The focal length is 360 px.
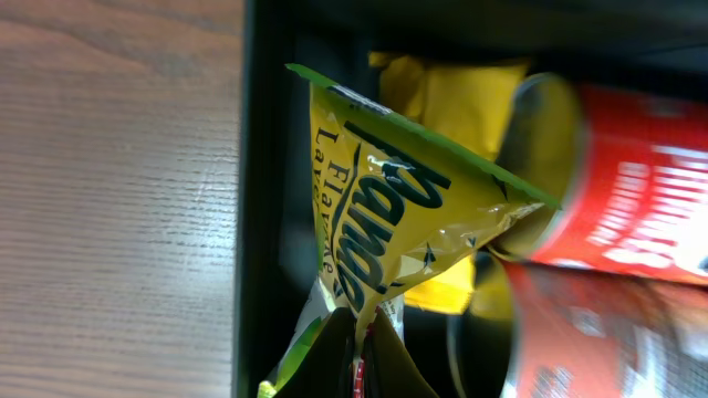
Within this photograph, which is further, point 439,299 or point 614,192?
point 439,299

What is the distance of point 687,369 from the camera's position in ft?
0.421

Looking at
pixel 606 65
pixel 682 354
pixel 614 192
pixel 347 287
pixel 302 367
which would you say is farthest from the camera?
pixel 606 65

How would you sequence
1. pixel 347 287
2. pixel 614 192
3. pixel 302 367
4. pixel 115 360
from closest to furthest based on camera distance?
1. pixel 302 367
2. pixel 347 287
3. pixel 614 192
4. pixel 115 360

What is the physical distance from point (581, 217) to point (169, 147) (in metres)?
0.164

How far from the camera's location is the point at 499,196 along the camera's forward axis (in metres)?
0.072

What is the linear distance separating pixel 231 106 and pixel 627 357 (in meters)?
0.183

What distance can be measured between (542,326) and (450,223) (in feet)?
0.266

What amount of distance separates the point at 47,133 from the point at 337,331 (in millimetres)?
166

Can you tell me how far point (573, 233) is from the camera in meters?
0.111

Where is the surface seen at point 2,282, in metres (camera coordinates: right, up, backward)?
(-0.179, -0.042, -0.180)

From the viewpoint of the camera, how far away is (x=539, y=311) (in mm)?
129

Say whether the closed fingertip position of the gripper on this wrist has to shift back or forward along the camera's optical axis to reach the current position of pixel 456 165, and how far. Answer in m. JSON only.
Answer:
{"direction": "back", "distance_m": 0.023}

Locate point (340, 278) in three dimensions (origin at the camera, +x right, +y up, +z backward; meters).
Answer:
(-0.004, -0.019, -0.087)

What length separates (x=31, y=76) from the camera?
5.93 inches

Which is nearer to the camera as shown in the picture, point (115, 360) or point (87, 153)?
point (87, 153)

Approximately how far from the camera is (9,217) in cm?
16.9

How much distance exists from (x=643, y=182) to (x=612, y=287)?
0.168 ft

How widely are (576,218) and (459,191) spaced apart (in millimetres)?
58

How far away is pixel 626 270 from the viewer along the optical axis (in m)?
0.125

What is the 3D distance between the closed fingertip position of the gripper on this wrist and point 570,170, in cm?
7.9

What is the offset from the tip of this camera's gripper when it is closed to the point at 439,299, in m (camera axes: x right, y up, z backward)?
(0.039, -0.012, -0.070)

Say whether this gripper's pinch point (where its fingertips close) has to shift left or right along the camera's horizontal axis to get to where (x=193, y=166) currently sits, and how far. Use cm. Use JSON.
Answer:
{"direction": "left", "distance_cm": 7.4}

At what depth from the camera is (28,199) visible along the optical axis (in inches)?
6.58

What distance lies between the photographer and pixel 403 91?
0.141 m

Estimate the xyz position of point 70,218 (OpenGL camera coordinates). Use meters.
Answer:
(-0.138, -0.009, -0.171)

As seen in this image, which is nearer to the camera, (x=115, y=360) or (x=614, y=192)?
(x=614, y=192)
